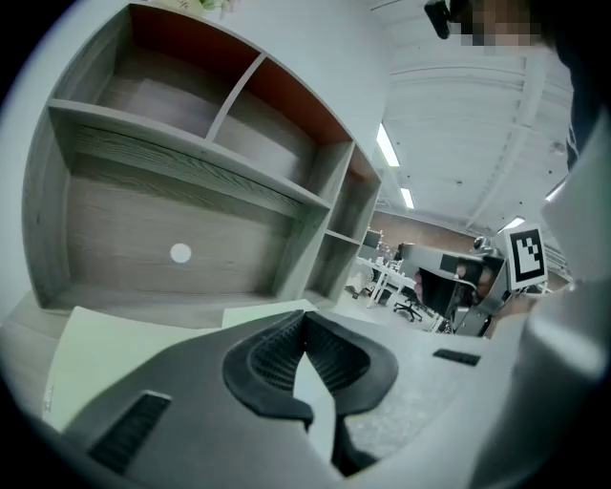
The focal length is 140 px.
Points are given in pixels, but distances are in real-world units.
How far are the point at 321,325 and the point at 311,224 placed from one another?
34.4 cm

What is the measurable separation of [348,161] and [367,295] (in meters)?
3.107

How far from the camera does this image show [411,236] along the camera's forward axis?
13.814 ft

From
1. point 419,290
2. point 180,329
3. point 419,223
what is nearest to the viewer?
point 419,290

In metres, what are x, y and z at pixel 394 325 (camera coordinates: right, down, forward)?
(1.477, 1.360, 1.931)

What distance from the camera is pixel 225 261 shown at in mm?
366

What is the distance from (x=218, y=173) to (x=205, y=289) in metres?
0.307

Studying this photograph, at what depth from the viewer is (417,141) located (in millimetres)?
1685

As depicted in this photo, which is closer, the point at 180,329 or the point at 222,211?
the point at 180,329

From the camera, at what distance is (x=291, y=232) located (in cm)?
47.4

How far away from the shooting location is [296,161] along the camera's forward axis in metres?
0.404

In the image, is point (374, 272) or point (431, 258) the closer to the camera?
point (431, 258)

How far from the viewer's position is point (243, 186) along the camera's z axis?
322mm

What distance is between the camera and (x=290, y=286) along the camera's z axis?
1.428 ft

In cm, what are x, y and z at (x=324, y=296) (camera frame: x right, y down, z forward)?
(8.9, 24.3, 61.3)

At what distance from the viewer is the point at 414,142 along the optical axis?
1.742 m

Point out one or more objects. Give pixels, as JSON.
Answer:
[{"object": "folder", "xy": [105, 352]}]

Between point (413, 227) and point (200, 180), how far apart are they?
5.584 metres
